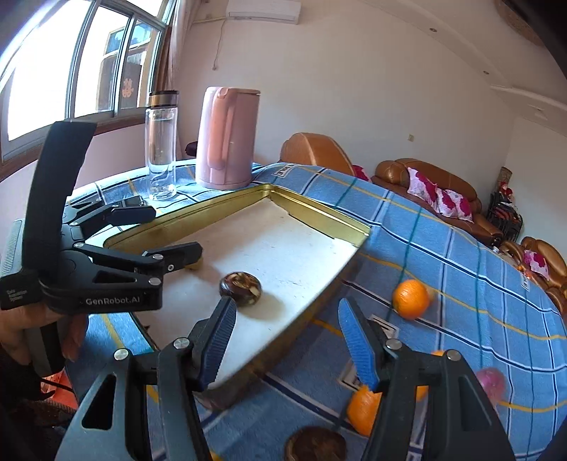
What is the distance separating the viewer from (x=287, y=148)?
1.753 m

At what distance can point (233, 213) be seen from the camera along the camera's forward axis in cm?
33.2

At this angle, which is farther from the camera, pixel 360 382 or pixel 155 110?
pixel 155 110

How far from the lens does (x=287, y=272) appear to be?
25.4 centimetres

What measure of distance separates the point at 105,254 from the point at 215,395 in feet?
0.360

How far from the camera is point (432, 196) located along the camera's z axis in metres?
1.976

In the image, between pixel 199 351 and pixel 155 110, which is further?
pixel 155 110

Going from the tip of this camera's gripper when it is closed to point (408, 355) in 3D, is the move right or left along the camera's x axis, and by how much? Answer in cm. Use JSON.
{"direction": "right", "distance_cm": 4.6}

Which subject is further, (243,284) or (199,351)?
(243,284)

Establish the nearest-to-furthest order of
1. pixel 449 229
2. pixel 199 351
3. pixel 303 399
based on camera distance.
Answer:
1. pixel 199 351
2. pixel 303 399
3. pixel 449 229

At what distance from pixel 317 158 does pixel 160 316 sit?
4.180ft

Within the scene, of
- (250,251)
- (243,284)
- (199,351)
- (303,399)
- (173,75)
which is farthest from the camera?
(173,75)

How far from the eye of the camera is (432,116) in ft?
6.754

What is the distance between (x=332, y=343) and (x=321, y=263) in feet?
0.383

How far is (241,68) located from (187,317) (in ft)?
8.458

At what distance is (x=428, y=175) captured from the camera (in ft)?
7.414

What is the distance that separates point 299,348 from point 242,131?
40.8cm

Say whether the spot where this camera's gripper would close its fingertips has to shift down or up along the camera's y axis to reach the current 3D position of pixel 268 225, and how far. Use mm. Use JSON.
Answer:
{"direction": "up", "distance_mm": 65}

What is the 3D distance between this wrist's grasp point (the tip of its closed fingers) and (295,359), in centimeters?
7.2

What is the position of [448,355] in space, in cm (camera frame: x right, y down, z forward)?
(6.5, 4.4, 6.0)

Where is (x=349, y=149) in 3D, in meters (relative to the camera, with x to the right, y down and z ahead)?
(0.766, -1.138, 2.377)

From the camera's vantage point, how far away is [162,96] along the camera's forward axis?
273 mm

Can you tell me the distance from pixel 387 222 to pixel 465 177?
11.764 feet

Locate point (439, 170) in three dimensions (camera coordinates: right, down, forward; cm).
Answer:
(209.1, -100.7, 229.2)

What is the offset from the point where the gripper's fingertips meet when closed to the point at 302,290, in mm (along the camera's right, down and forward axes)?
(17, 14, 104)

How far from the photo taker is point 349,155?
2.416m

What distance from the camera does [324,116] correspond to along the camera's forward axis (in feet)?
7.069
